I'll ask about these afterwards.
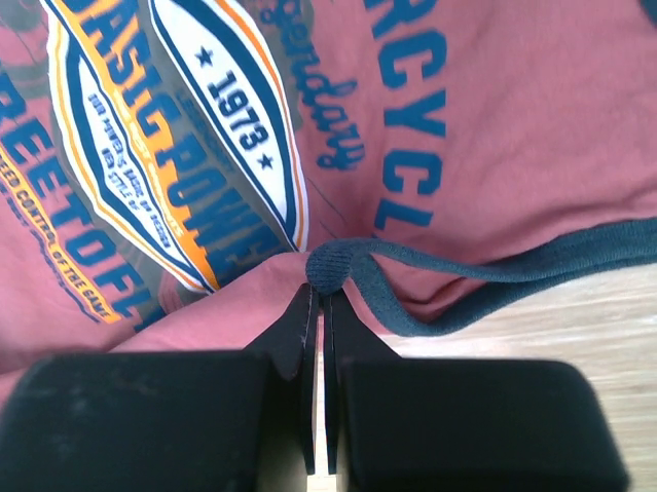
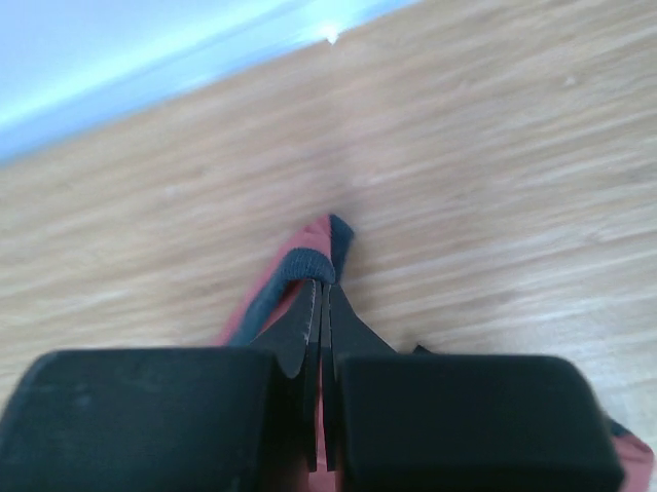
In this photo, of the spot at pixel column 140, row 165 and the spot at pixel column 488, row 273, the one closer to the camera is the spot at pixel column 488, row 273.
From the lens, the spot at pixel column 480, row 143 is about 0.19 m away.
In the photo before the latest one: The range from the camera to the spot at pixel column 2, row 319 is 0.27 m.
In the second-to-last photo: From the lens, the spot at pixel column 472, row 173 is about 0.18 m away.
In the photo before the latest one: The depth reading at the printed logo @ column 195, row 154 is 0.18 m.
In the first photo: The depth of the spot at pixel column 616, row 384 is 0.22 m.
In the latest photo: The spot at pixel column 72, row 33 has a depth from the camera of 0.24 m.
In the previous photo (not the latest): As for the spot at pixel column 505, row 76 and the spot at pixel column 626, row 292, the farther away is the spot at pixel column 626, row 292.
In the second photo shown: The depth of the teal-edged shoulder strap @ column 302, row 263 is 0.20 m.
